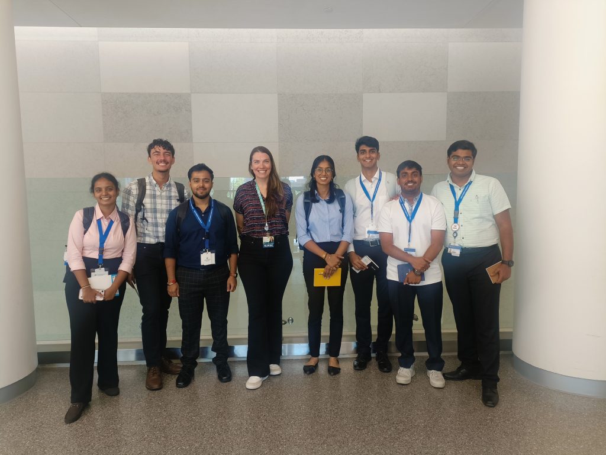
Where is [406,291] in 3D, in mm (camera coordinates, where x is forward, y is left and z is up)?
(3434, -846, -523)

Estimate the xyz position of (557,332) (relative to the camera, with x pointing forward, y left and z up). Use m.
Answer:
(3.34, -2.02, -0.83)

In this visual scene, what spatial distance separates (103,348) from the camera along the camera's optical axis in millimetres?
3301

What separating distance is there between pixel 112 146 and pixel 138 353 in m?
2.67

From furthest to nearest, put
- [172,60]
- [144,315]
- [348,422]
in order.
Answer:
[172,60], [144,315], [348,422]

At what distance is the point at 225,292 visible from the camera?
139 inches

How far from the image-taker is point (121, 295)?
10.7ft

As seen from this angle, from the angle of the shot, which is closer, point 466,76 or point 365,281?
point 365,281

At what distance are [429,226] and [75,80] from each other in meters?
4.60

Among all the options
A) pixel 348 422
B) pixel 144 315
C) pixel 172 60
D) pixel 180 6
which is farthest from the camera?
pixel 172 60

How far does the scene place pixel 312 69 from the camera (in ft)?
17.5

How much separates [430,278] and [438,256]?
0.21m

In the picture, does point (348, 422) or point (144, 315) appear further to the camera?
point (144, 315)

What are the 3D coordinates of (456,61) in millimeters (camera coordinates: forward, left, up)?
(5395, -1966, 2125)

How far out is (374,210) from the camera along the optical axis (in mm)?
3658

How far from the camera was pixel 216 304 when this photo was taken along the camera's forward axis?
3.53 m

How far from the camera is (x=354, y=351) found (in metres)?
4.13

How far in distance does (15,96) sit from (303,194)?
242cm

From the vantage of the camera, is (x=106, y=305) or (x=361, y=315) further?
(x=361, y=315)

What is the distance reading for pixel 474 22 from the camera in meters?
4.89

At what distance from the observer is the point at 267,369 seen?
11.7ft

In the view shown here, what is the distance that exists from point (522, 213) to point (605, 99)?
3.33 ft

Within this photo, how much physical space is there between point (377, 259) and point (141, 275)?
1.99 metres
